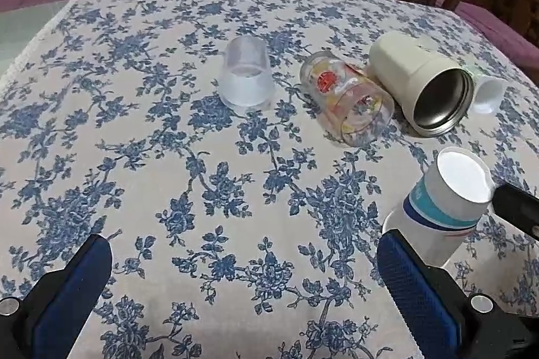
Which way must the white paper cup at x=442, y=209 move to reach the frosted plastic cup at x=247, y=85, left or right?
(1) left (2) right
(1) left
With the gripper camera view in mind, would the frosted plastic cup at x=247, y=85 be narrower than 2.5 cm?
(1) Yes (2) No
(2) No
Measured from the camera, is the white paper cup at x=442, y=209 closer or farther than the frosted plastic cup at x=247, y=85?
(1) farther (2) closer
(2) closer
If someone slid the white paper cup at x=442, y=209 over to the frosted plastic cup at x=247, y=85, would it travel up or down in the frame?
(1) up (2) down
(1) up
